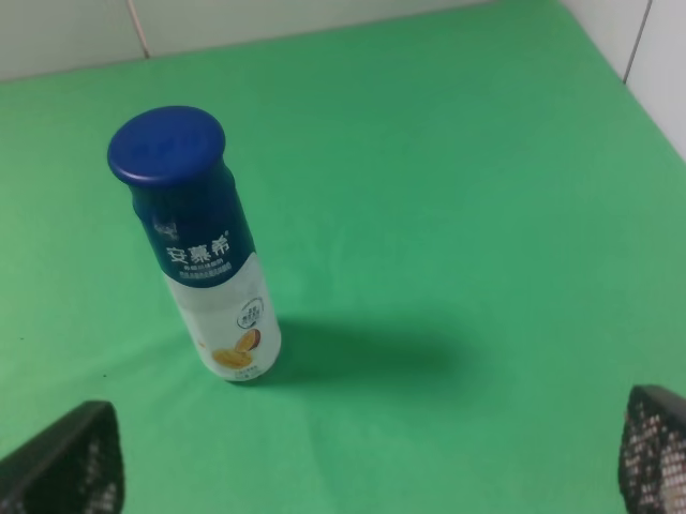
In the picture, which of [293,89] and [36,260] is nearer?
[36,260]

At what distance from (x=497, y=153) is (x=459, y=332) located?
0.18 meters

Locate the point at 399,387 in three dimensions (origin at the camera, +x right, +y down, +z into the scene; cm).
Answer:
(3.3, 8.0, 40.1)

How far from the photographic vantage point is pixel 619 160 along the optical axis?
20.66 inches

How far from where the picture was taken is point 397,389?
40.1 centimetres

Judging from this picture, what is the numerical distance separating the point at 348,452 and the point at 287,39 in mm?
443

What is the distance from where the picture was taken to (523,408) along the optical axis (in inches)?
15.31

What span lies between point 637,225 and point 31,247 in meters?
0.45

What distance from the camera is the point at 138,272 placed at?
1.541ft

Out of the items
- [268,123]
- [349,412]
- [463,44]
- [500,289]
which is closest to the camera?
[349,412]

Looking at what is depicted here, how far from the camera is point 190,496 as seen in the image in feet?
1.20

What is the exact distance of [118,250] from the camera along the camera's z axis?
1.592ft

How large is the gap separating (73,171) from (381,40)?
1.044ft

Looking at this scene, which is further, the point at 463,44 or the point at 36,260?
the point at 463,44

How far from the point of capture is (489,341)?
0.42 meters

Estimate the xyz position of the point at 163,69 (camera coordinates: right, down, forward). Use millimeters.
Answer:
(-176, -183, 637)

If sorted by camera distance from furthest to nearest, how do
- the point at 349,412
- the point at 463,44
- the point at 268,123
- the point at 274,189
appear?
the point at 463,44 → the point at 268,123 → the point at 274,189 → the point at 349,412

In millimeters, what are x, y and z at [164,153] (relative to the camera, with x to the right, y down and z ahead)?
(-75, -43, 272)

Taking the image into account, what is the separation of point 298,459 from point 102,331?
0.536 feet

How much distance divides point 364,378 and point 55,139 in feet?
1.18

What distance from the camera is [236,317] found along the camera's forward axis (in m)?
0.35

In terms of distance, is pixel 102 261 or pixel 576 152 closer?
pixel 102 261

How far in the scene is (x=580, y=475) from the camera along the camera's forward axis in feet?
1.19
